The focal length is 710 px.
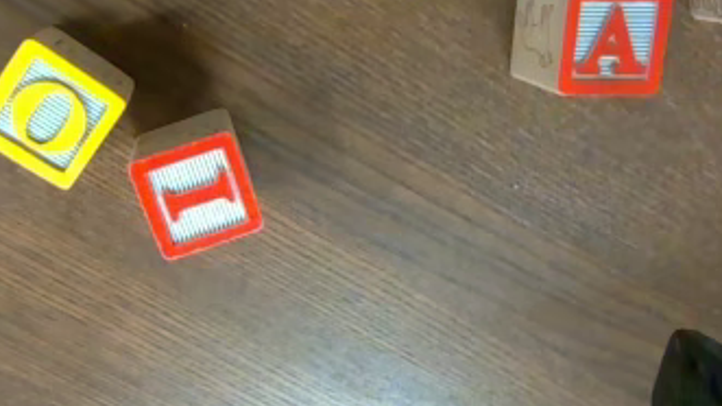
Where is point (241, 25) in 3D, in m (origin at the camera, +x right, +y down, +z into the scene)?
(-0.036, -0.053, 0.204)

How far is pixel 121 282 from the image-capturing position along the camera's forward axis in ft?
0.734

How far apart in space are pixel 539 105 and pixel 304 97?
76 millimetres

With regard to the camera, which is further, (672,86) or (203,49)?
(672,86)

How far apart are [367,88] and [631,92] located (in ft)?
0.243

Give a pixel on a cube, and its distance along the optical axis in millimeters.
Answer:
(594, 38), 198 millimeters

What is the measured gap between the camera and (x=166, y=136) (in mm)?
198

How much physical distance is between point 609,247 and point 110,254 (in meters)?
0.168

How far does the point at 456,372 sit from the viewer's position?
0.263m

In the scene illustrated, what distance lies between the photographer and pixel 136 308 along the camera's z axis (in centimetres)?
22.8

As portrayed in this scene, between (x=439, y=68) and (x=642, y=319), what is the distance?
0.398 feet

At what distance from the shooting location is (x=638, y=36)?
7.88 inches

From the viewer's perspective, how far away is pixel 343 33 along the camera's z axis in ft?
0.696

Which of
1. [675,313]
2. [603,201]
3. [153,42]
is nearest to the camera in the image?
[153,42]

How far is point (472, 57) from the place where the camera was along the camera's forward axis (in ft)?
0.735

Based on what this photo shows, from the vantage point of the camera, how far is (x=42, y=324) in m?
0.223

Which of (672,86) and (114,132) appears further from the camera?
(672,86)

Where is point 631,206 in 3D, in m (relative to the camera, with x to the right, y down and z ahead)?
(0.090, 0.000, 0.255)
